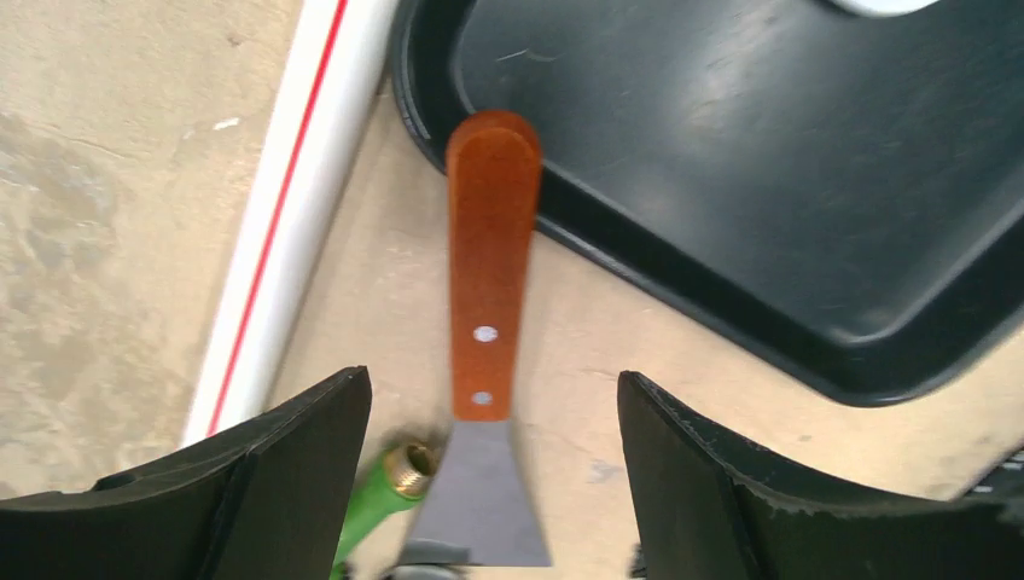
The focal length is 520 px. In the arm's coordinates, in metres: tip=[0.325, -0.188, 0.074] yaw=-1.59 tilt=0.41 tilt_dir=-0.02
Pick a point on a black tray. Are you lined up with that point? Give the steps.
Black tray: at (784, 135)
Going straight down, the gripper lands at: (495, 332)
Offset right in the image ≈ 0.100 m
Offset up in the image ≈ 0.060 m
Image right, in the arm's axes = (cos(yaw), sin(yaw)) = (cos(-1.59), sin(-1.59)) = (-0.019, -1.000)
Image up, in the arm's axes = (-sin(yaw), cos(yaw)) = (1.000, -0.019)
Move = offset right × image right + offset up × image up = 0.100 × (-0.019, -1.000) + 0.060 × (1.000, -0.019) = (0.058, -0.101) m
Goal = tip + move = (0.325, -0.188) + (0.058, -0.101) = (0.383, -0.289) m
Distance to move = √(0.058² + (-0.101)²) = 0.116 m
Lined up (within 0.02 m)? 0.116 ≥ 0.02, so no
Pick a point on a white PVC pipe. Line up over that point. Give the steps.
White PVC pipe: at (339, 45)
Going straight down, the gripper lands at: (495, 332)
Offset right in the image ≈ -0.042 m
Offset up in the image ≈ 0.087 m
Image right, in the arm's axes = (cos(yaw), sin(yaw)) = (cos(-1.59), sin(-1.59)) = (-0.019, -1.000)
Image up, in the arm's axes = (-sin(yaw), cos(yaw)) = (1.000, -0.019)
Move = offset right × image right + offset up × image up = -0.042 × (-0.019, -1.000) + 0.087 × (1.000, -0.019) = (0.088, 0.040) m
Goal = tip + move = (0.325, -0.188) + (0.088, 0.040) = (0.413, -0.148) m
Distance to move = √(0.088² + 0.040²) = 0.097 m
Lined up before moving (within 0.02 m)? 0.097 ≥ 0.02, so no
